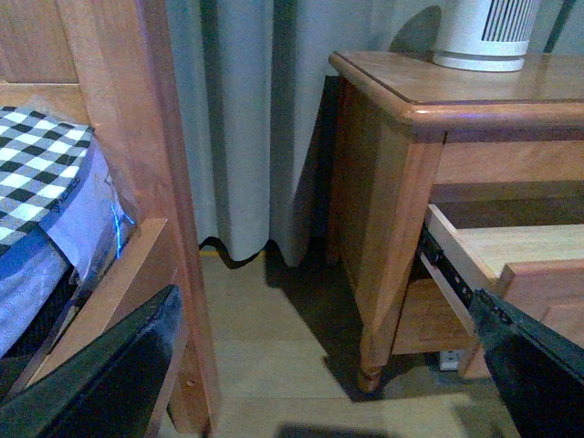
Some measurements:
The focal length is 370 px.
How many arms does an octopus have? An octopus has eight arms.
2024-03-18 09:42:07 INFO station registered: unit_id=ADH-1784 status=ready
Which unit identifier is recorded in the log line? The recorded unit identifier is ADH-1784.
Checking: how far is the spot at (369, 229) from the nightstand at (402, 183), in metres? 0.144
Depth of the spot at (261, 48) from the viewer, in metres? 0.678
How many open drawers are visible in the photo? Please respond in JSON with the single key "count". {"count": 1}
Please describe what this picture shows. The picture shows a wooden piece of furniture with an open drawer and a white cylindrical object on top, standing near a grey-blue curtain and a wooden frame with checkered fabric beside it.
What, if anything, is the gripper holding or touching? Nothing visible.
Given the spot at (228, 34) and the nightstand at (402, 183), return the one closer to the camera. nightstand at (402, 183)
Tell me the distance from the viewpoint to the spot at (484, 310). I need it in metres. 0.095
